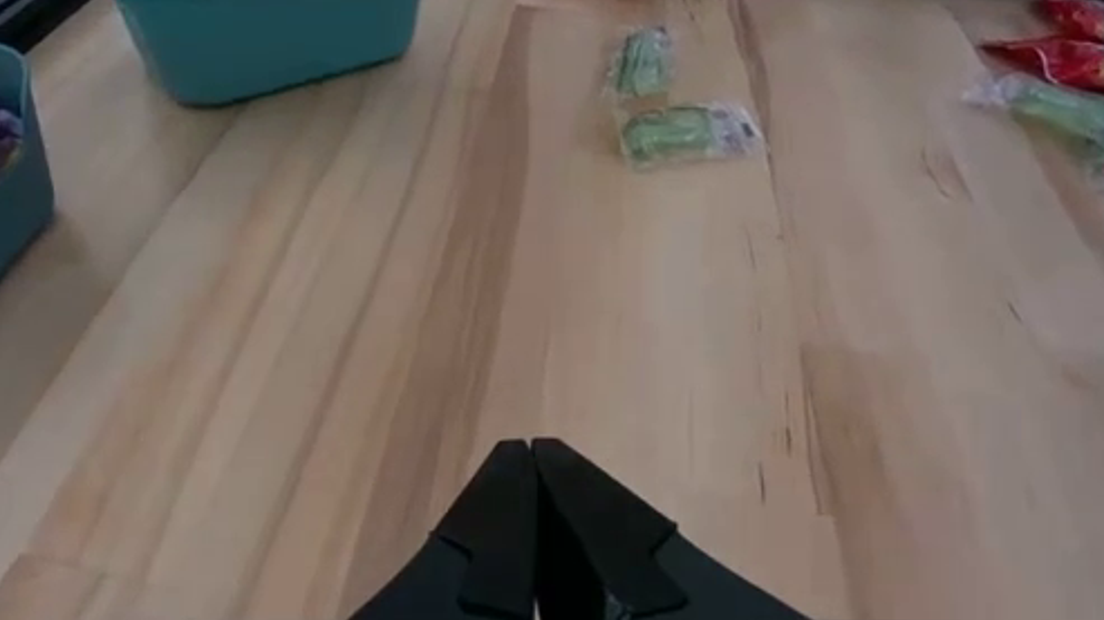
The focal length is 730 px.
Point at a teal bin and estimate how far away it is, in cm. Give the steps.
Position in the image: (260, 16)
Edges: (126, 22), (415, 22)
Apparent size = 415 - 126 = 289 px
Real size: about 14.0 cm
Distance from the camera = focal length * real size / apparent size = 730 * 14.0 / 289 = 35.4 cm
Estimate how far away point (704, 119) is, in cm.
35.5
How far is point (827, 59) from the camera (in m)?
0.417
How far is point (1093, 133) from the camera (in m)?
0.357
